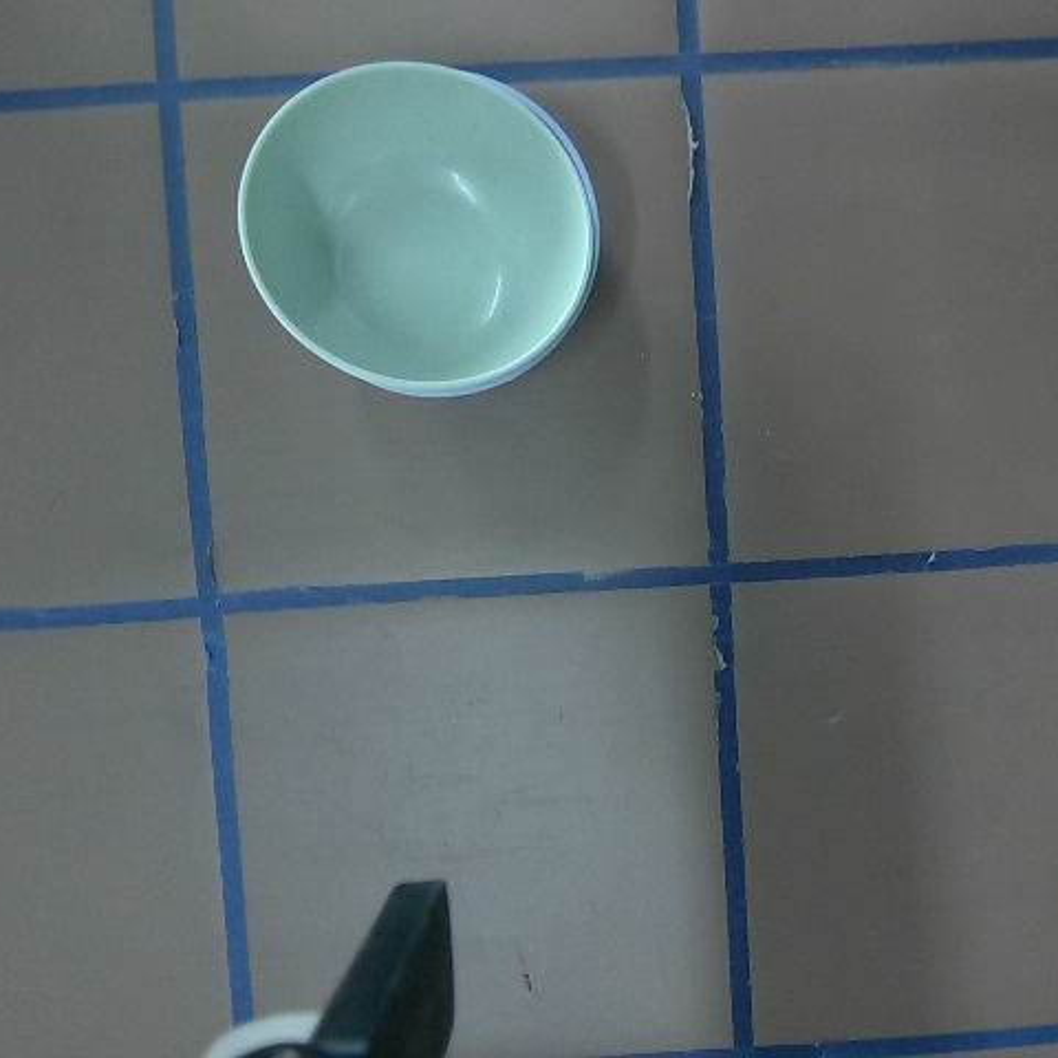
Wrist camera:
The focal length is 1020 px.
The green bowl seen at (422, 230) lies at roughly 46.8cm from the camera.
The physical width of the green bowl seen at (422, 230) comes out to 14.1cm.
